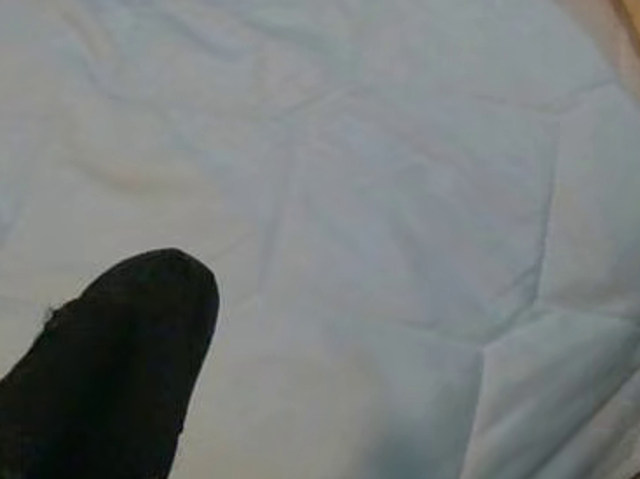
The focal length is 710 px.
**Question:** what depth is the spot at pixel <25, 363> at
Answer in centimeters.
**Answer:** roughly 8 cm

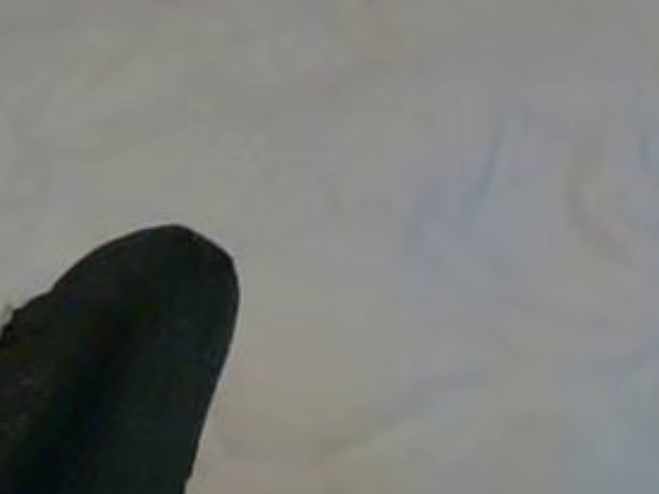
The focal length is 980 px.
**Question:** what depth is the spot at pixel <536, 22> at
Answer in centimeters.
**Answer:** roughly 56 cm

